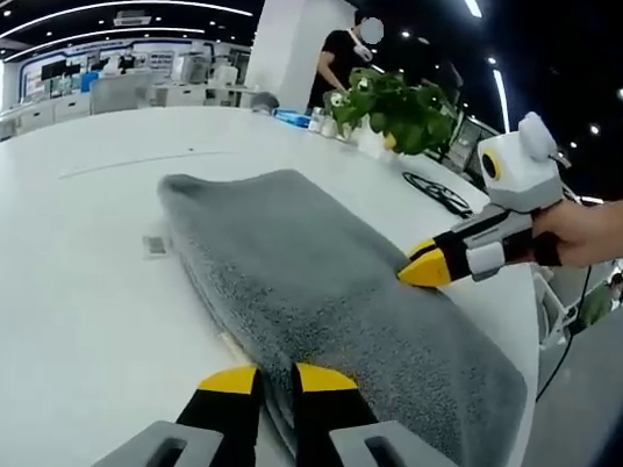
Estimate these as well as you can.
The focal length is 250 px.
Query: For this photo, is the folded grey towel at (319, 280) or the surface at (379, 259) closer to the camera?
Options: the surface at (379, 259) | the folded grey towel at (319, 280)
Result: the folded grey towel at (319, 280)
Query: Between the surface at (253, 212) and the surface at (276, 152), which is further from where the shot was taken?
Options: the surface at (253, 212) | the surface at (276, 152)
Result: the surface at (276, 152)
Query: Checking: how far is the folded grey towel at (319, 280) from the surface at (178, 92)?
Options: 2638 mm | 9474 mm | 17953 mm | 4999 mm
Result: 2638 mm
